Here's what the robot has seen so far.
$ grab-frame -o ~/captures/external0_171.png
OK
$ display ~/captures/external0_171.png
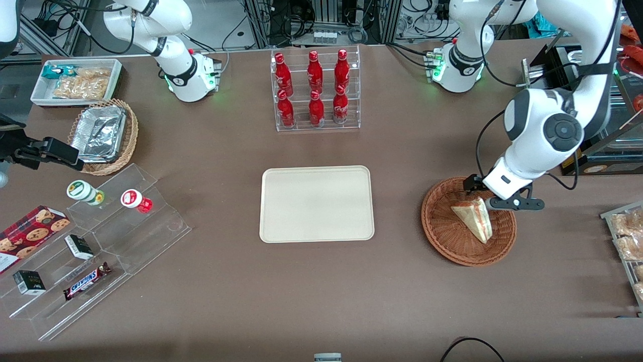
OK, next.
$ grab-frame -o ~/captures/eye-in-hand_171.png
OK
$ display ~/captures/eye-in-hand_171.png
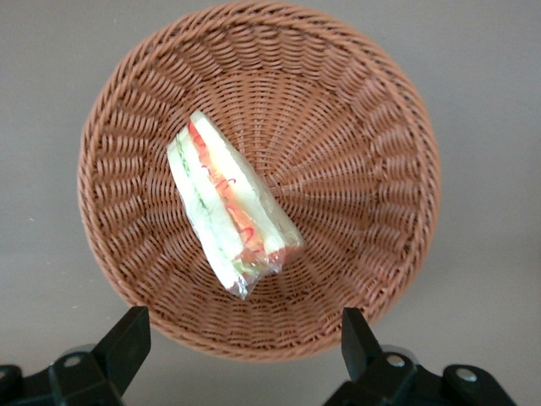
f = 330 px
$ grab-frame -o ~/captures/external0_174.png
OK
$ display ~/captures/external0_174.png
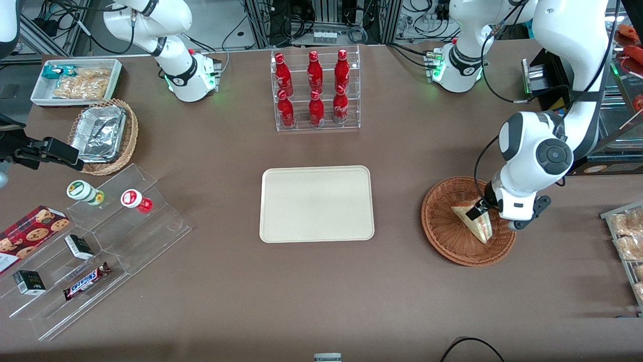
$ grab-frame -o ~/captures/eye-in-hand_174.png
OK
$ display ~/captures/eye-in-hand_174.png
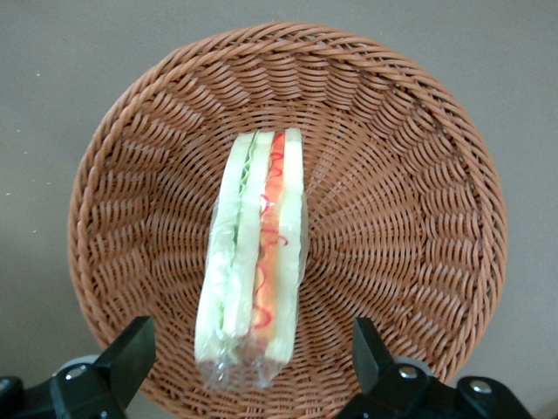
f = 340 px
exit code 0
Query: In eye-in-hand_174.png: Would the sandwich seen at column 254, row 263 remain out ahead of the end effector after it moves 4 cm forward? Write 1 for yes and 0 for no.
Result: 0
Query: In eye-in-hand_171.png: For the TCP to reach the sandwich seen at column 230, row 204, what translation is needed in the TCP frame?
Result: 1.6 cm to the left, 4.5 cm up, 6.2 cm forward
